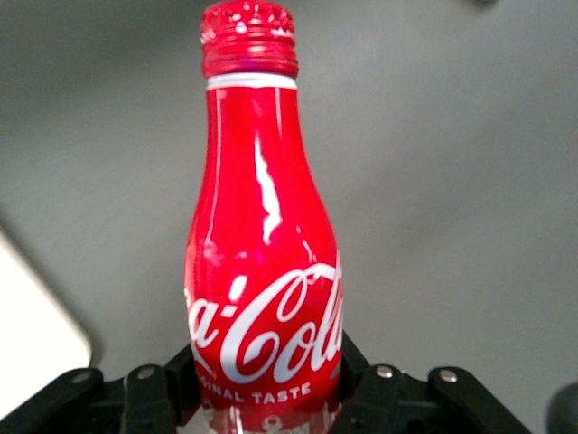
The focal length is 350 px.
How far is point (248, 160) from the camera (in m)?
0.097
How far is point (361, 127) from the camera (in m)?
0.379
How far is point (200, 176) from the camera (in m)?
0.361
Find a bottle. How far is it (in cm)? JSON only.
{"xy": [264, 293], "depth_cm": 9.5}
